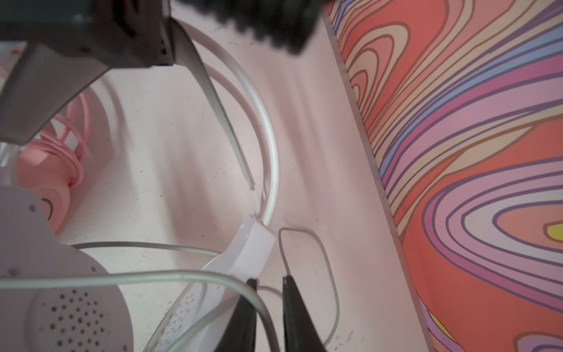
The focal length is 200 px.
How far back from the lens is the headband slider at (252, 243)? (in cm)
Answer:
12.9 centimetres from the camera.
Which sits further from the lens, the patterned back wall at (457, 152) or the surface at (384, 239)?
Answer:
The more distant is the surface at (384, 239).
The surface at (330, 285) is how far from the camera? (in cm)
Answer:
That's 31.9 centimetres.
Looking at this photo, is the surface at (145, 338) or the surface at (366, 102) farther from where the picture was taken?
Answer:
The surface at (366, 102), I'd say.
Check whether the distance from the camera to the surface at (313, 244) exceeds 20 centimetres. True or false?
Answer:
True
What depth does the camera see the surface at (322, 295) at? (in cm)
Answer:
Depth: 31.2 centimetres.
Can you tell how far the surface at (106, 158) is from the camera? (in cm)
Answer:
I'd estimate 23.3 centimetres.
How much is the distance from the headband slider at (252, 243) to the patterned back wall at (457, 152)? (in cm)
Answer:
That's roughly 34.3 centimetres.
